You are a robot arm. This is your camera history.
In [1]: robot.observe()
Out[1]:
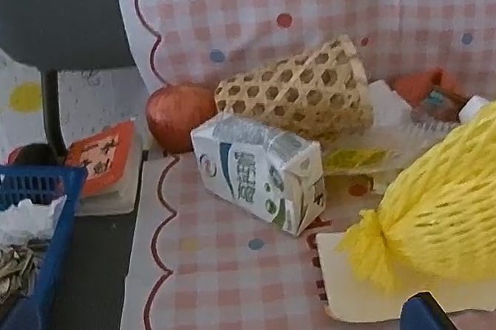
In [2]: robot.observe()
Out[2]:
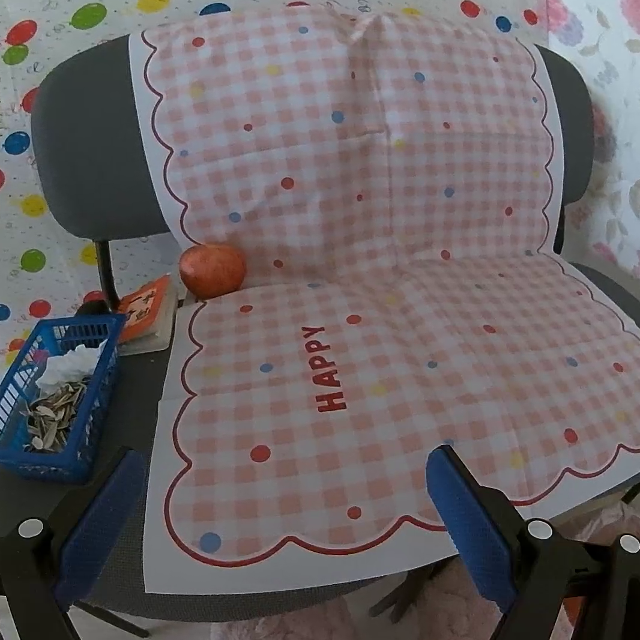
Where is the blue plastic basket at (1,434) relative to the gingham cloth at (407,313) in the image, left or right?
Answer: Left.
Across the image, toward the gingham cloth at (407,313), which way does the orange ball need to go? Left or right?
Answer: Right.
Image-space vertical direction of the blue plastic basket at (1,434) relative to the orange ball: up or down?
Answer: Down.
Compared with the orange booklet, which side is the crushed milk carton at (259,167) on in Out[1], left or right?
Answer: Right.
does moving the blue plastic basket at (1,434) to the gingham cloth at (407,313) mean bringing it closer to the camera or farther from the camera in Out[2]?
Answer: Farther.
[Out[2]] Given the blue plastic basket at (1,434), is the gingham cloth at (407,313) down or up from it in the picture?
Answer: Up.
